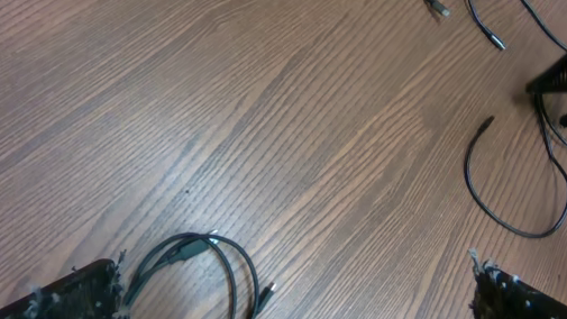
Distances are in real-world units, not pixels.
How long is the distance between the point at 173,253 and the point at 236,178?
9.3 cm

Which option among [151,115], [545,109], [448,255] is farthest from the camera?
[545,109]

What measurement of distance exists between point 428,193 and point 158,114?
1.048 feet

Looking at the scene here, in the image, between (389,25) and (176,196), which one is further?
(389,25)

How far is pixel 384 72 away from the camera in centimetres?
46.6

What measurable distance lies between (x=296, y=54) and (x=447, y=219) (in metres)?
0.269

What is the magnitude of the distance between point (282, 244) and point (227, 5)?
284 millimetres

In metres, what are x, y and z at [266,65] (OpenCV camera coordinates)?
(-0.019, -0.109, 0.425)

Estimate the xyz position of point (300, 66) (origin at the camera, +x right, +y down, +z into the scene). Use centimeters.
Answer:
(2.1, -11.1, 43.6)

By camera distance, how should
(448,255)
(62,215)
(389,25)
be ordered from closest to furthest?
(62,215)
(448,255)
(389,25)

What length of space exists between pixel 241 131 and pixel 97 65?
159 mm

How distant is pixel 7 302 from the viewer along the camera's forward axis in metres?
0.305

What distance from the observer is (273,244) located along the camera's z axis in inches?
14.59

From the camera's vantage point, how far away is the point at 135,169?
35.8 centimetres

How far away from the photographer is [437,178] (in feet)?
1.451

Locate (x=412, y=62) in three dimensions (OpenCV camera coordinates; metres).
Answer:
(0.175, -0.132, 0.484)

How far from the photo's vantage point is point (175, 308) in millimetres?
334

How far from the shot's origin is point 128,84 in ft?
1.241

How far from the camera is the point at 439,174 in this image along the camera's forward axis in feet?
1.458

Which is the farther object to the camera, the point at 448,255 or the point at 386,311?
the point at 448,255

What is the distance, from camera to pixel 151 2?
41.0cm

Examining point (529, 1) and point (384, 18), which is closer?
point (384, 18)

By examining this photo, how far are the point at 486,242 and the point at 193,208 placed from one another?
349 mm
